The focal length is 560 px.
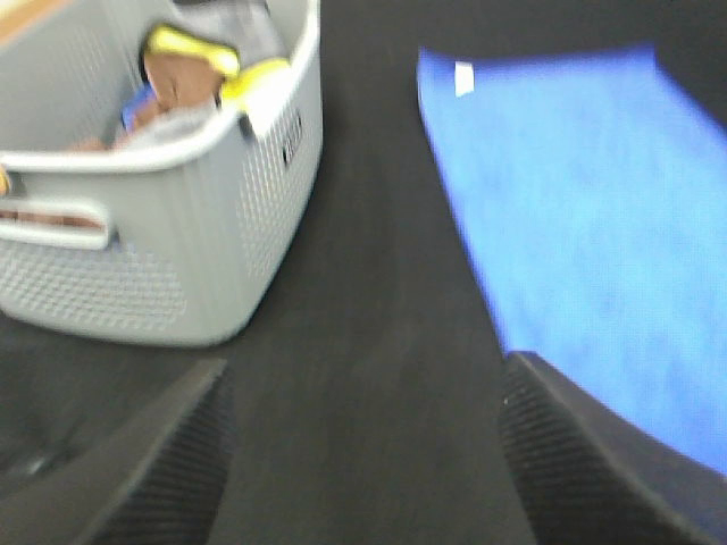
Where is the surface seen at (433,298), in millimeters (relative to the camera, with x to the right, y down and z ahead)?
(63, 44, 493)

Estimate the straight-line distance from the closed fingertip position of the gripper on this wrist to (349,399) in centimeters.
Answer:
31.4

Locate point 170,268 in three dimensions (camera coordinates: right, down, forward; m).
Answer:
(-0.130, 0.014, 0.385)

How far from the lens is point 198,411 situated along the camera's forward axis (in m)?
0.097

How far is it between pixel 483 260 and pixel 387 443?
200mm

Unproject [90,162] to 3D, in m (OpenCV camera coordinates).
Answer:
(-0.155, -0.049, 0.324)

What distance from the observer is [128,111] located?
0.606m

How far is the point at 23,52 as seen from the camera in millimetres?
489

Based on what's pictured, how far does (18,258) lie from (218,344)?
0.156m

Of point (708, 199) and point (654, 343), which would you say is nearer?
point (654, 343)

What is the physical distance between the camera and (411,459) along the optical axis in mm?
392

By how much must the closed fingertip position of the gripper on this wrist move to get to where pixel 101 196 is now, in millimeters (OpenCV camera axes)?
(-158, -62, 222)

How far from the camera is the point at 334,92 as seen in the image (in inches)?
29.35

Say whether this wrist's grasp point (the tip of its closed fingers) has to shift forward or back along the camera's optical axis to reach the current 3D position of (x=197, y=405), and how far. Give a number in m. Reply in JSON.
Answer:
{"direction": "back", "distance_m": 0.024}

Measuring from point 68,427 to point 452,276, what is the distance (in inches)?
12.93

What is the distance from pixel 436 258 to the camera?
0.527 m

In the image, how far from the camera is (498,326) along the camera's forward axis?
471mm

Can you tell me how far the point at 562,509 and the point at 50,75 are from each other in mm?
572

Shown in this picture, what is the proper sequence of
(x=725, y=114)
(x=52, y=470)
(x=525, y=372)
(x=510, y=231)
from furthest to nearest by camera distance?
(x=725, y=114), (x=510, y=231), (x=52, y=470), (x=525, y=372)

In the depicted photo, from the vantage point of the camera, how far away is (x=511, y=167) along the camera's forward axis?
61.8cm

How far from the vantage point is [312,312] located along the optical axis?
1.582ft

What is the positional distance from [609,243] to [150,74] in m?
0.497

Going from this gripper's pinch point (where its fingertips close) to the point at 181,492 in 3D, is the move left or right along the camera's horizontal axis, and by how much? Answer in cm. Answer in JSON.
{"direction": "left", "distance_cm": 2.9}

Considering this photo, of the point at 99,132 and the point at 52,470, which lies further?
the point at 99,132

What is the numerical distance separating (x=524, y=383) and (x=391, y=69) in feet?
2.404

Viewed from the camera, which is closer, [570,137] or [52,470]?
[52,470]

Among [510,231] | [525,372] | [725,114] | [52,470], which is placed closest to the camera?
[525,372]
